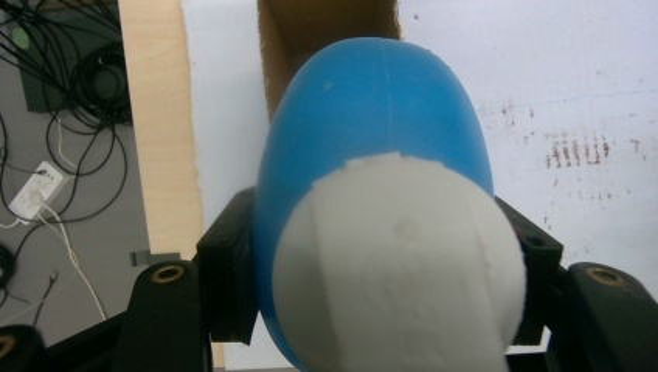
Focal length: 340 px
Estimate the camera's range to the table @ (163, 123). I need it in cm. Leave out the unit.
=> 42.8
what is distance of the point at (107, 20) to the camera
I need it in cm. Leave out the unit.
=> 100.7
From the camera's point of view, is the white cap @ (396, 262) more than 7 centimeters away? (yes/no)
=> no
Depth estimate for the point at (100, 278), please. I need it in cm. Leave out the unit.
=> 111.8
Is the point at (230, 64) less than 100 centimeters away from where the picture was taken? (yes/no)
=> yes
camera to the point at (573, 206) distance pls
I need it in cm. Leave out the unit.
=> 39.5
